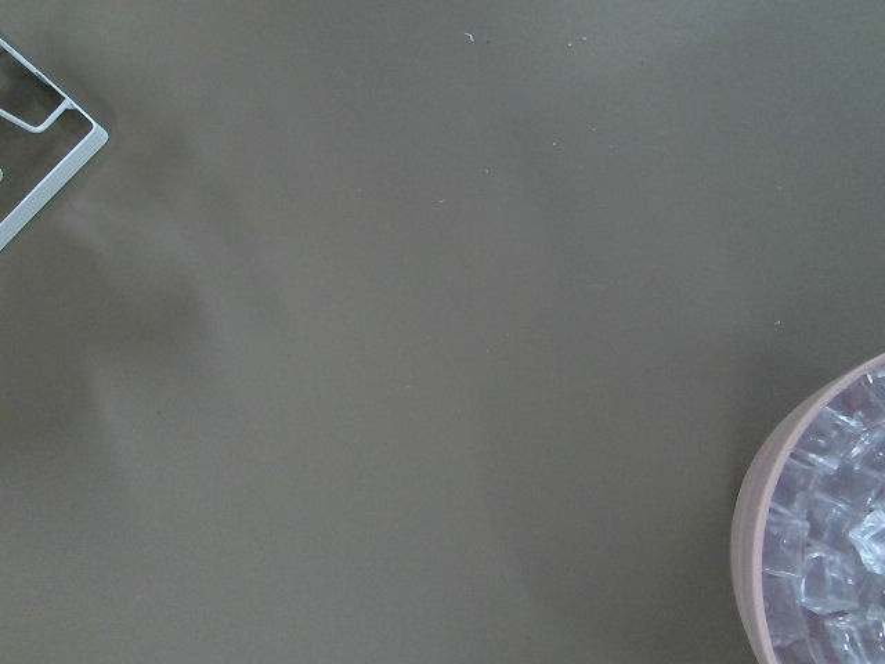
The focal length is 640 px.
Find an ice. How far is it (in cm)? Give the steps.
Location: (867, 536)
Opposite edges: (867, 518), (867, 567)
Size in pixels = 567 - 518 = 49 px
Actual size: about 2.2 cm
Depth = focal length * actual size / size in pixels = 640 * 2.2 / 49 = 28.7 cm
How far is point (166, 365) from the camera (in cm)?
36.0
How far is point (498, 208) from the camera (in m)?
0.371
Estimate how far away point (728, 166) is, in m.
0.373
